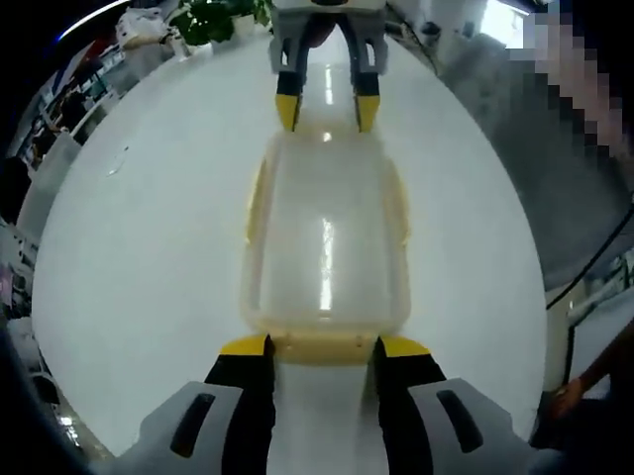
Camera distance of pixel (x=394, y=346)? 9.2 cm
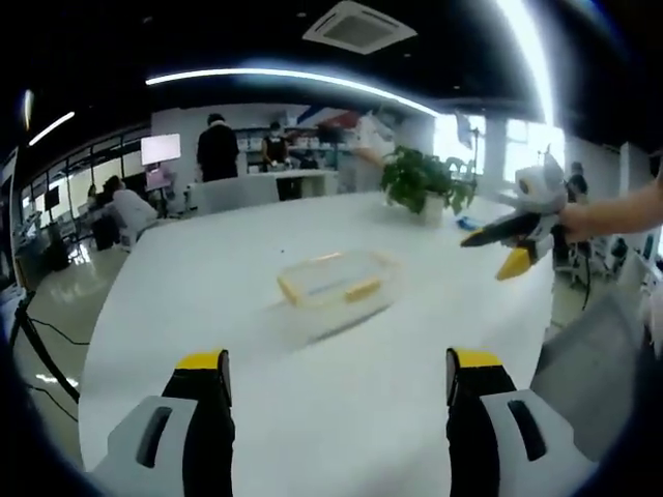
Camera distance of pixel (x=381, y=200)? 121.1 cm
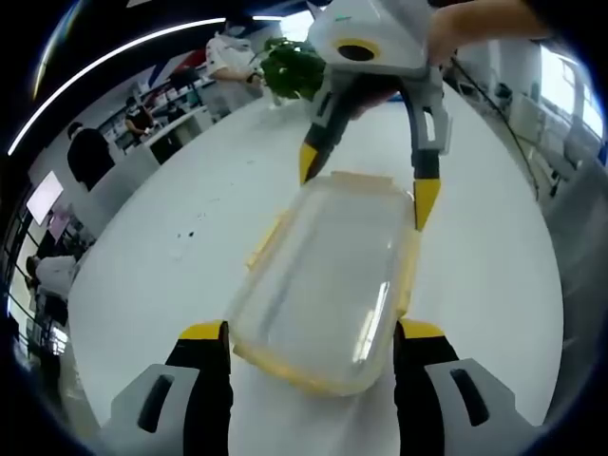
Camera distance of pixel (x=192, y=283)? 23.1 cm
